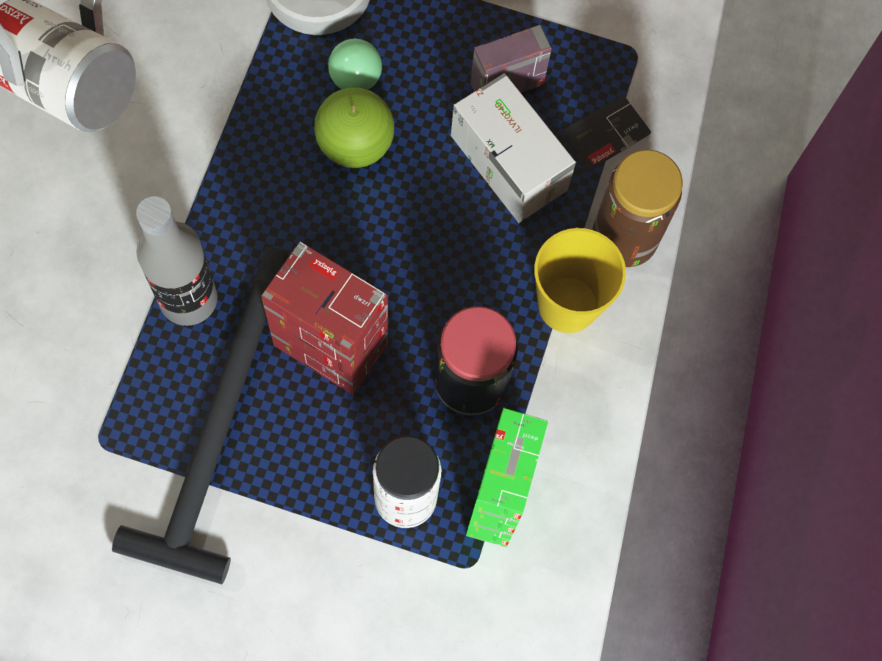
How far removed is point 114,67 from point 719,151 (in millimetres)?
1463

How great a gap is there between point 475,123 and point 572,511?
40.2cm

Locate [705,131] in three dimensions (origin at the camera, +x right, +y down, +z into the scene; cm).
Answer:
(43.7, -33.0, 243.1)

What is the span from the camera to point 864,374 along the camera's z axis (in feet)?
5.377

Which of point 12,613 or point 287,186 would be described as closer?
point 12,613

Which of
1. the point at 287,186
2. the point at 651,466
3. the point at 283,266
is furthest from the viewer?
the point at 651,466

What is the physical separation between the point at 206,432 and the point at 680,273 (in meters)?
1.121

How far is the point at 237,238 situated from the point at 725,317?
1.052m

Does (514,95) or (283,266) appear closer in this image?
(283,266)

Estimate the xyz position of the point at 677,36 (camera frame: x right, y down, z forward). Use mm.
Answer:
(259, -323, 1612)

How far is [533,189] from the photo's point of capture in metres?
1.469

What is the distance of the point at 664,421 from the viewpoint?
2.279m

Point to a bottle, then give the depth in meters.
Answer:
(174, 264), 1.345 meters

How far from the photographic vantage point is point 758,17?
2.499 metres

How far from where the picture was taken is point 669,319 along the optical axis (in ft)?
7.644

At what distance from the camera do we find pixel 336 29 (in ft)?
5.209

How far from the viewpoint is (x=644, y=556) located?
2.214 meters

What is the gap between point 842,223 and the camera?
6.310 feet
